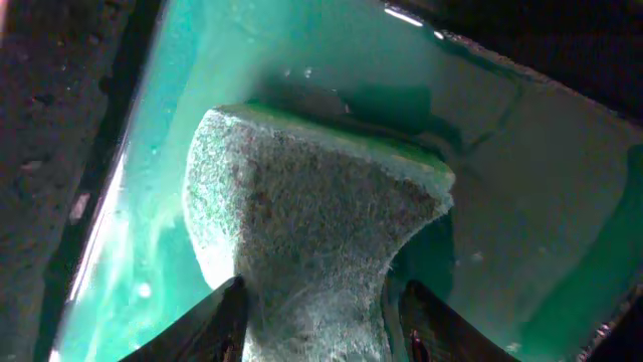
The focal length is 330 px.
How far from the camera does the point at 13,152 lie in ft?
0.281

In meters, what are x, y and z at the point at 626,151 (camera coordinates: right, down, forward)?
(0.086, -0.009, 0.092)

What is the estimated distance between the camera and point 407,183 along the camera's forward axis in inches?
3.05

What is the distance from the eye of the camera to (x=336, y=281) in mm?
86

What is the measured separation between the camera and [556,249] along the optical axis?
10.1cm

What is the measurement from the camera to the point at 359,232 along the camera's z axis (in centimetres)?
8.2

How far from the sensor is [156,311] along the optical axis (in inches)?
4.99

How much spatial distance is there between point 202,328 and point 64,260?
0.089 metres

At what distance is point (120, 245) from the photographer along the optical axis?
0.403ft

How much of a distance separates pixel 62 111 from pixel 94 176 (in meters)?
0.028

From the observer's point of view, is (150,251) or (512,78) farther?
(150,251)

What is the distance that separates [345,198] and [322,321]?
0.119ft

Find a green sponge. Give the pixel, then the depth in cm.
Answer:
(312, 212), 8.3 cm

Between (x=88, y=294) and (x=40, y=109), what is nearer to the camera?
(x=40, y=109)

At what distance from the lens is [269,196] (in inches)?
3.30

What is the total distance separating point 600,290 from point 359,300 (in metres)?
0.079

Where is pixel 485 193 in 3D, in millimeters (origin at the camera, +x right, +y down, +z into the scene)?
(50, 4, 100)

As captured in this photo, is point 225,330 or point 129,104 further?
point 129,104
